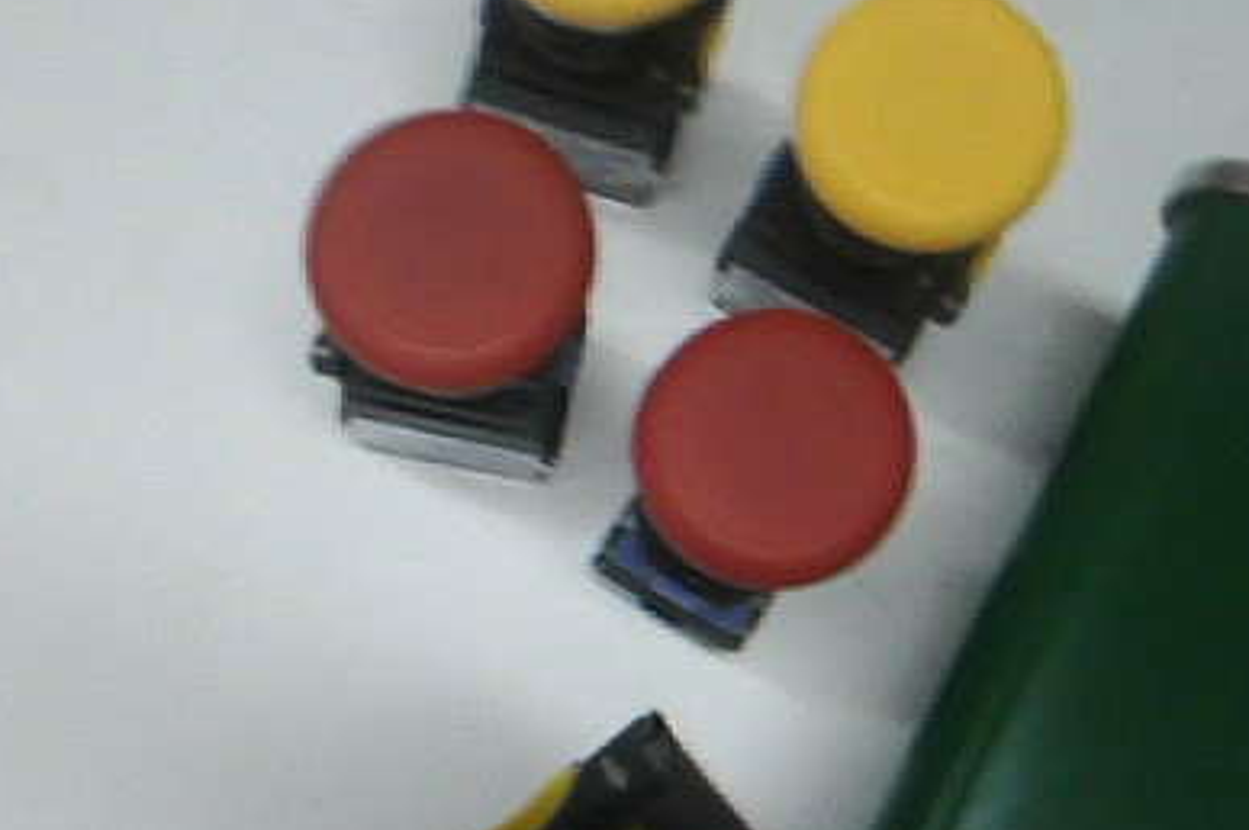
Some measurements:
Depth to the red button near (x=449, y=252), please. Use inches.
Its depth is about 8.2in.

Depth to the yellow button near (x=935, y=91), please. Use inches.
Its depth is about 8.5in.

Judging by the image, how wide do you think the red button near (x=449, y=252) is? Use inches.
The red button near (x=449, y=252): about 1.5in.

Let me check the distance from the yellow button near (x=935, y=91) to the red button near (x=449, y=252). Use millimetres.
It's about 70mm.

